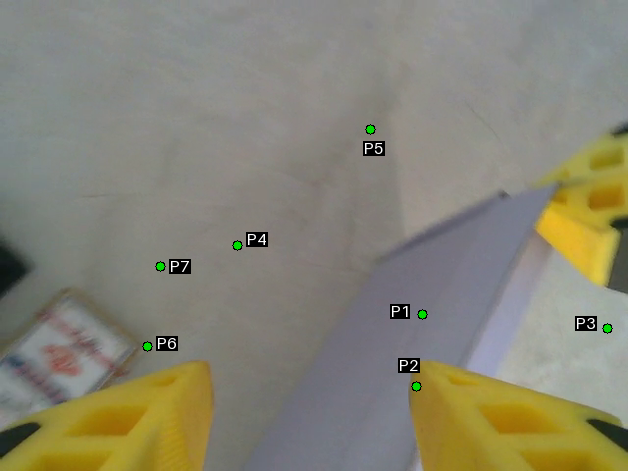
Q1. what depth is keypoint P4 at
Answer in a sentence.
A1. Relative to the camera, keypoint P4 sits at a depth of 273 millimeters.

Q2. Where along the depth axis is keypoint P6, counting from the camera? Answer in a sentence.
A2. Judging by eye, keypoint P6 is 243 millimeters from the camera.

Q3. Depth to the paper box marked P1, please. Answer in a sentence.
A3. The paper box marked P1 appears at a camera distance of 166 millimeters.

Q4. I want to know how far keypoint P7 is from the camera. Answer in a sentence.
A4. In this image, the depth of keypoint P7 is roughly 258 millimeters.

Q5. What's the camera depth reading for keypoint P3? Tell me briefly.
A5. The camera is separated from keypoint P3 by 314 millimeters.

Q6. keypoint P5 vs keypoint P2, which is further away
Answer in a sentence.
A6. For keypoint P5 versus keypoint P2, the deeper object is keypoint P5.

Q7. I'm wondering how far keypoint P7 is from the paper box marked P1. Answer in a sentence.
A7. As the crow flies, the paper box marked P1 to keypoint P7 is 176 millimeters.

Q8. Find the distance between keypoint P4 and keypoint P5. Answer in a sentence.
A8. distance from keypoint P4 to keypoint P5 is roughly 149 millimeters

